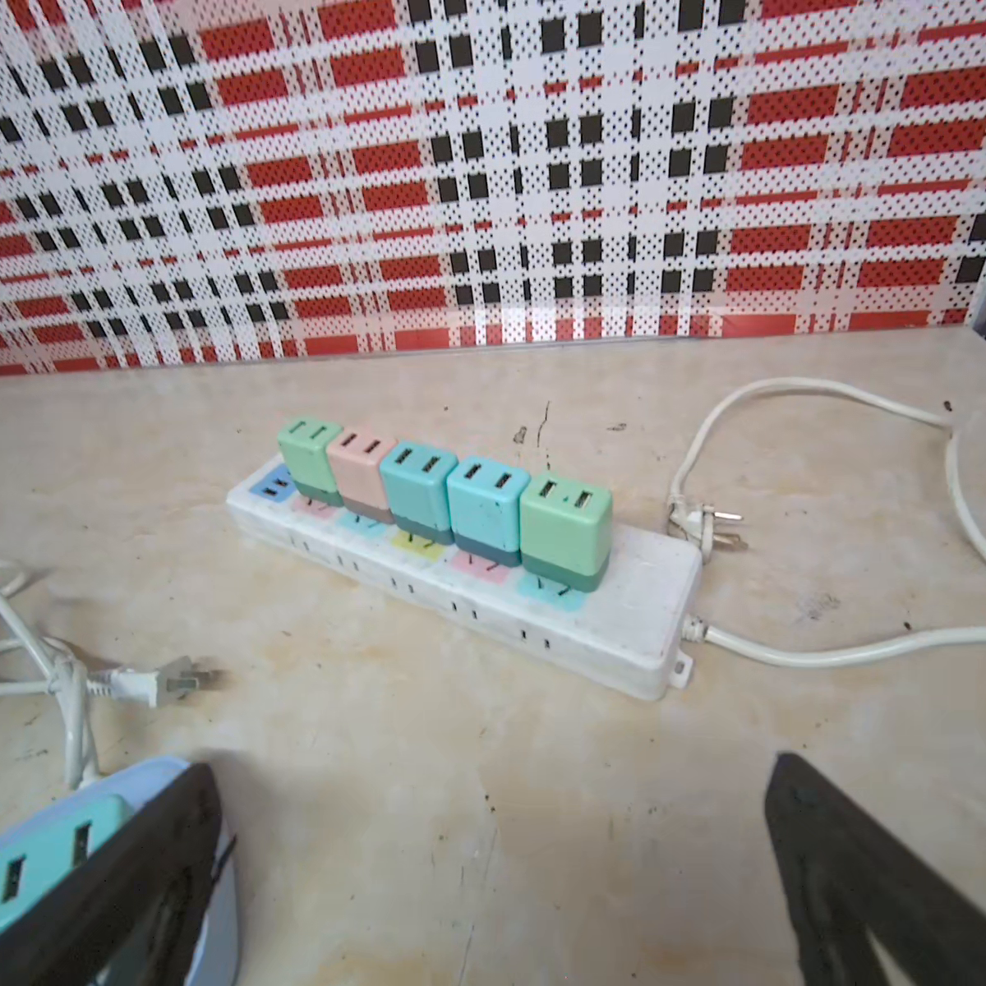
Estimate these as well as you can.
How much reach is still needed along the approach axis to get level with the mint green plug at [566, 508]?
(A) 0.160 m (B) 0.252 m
A

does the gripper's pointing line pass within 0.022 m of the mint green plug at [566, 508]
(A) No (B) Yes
A

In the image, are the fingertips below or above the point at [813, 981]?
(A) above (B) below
A

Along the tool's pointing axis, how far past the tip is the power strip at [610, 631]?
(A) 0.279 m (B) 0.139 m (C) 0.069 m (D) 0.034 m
B

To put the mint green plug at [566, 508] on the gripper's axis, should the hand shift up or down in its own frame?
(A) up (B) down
B

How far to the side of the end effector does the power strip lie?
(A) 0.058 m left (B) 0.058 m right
B

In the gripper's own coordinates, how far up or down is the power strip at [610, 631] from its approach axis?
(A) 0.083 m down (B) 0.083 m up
A

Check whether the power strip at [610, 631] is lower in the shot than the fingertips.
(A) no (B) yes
A

